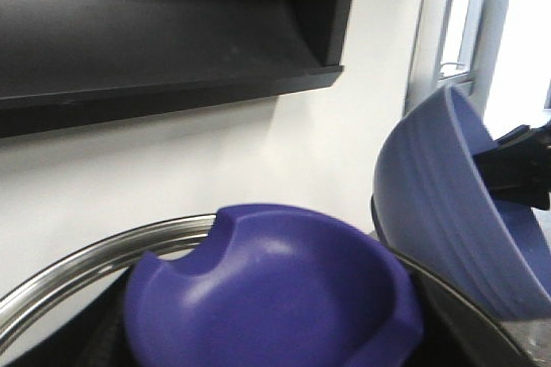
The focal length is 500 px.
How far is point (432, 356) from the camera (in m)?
0.09
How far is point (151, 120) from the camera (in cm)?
41.6
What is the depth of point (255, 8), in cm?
44.5
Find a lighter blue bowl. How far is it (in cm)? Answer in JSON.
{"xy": [457, 213], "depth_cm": 24.9}
